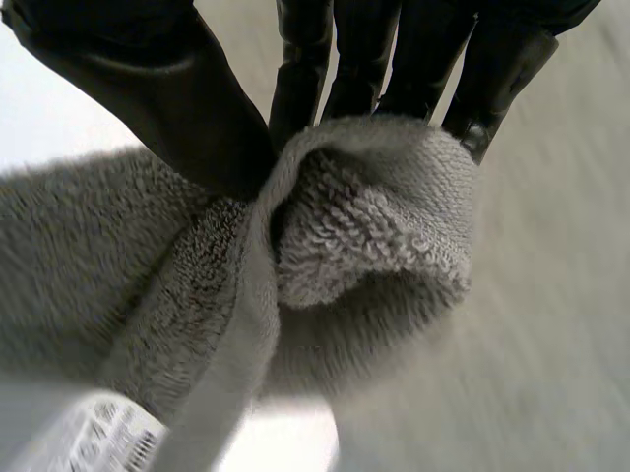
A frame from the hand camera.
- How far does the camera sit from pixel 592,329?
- 50.5 centimetres
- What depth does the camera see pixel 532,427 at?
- 54.4 centimetres
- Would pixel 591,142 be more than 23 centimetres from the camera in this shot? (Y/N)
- Y
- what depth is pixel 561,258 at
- 50.4 centimetres
